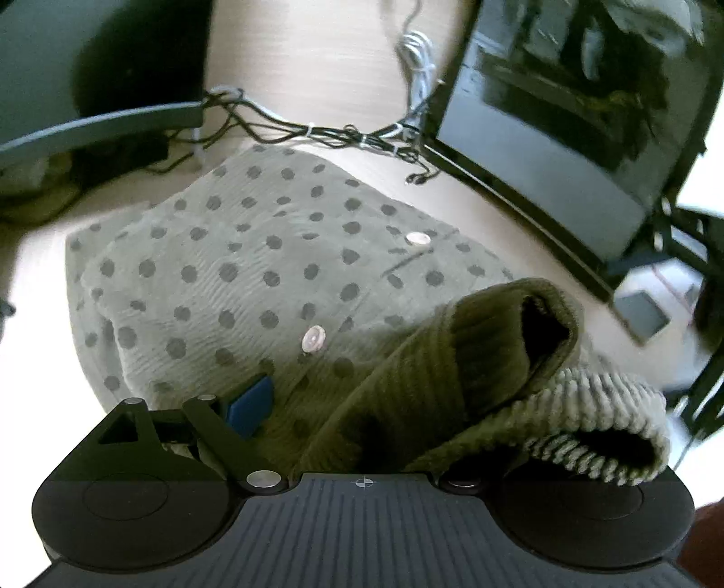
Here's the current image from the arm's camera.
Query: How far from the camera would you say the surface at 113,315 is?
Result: Along the camera's viewing axis, the surface at 113,315 is 5 inches out.
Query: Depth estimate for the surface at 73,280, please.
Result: The surface at 73,280 sits 7 inches from the camera.
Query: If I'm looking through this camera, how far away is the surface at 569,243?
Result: Relative to the camera, the surface at 569,243 sits at a depth of 14 inches.
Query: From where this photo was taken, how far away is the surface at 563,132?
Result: The distance between the camera and the surface at 563,132 comes out to 13 inches.
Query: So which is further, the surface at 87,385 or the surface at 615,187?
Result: Between the surface at 87,385 and the surface at 615,187, the one lying at greater depth is the surface at 615,187.
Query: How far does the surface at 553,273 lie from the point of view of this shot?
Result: In this image, the depth of the surface at 553,273 is roughly 14 inches.
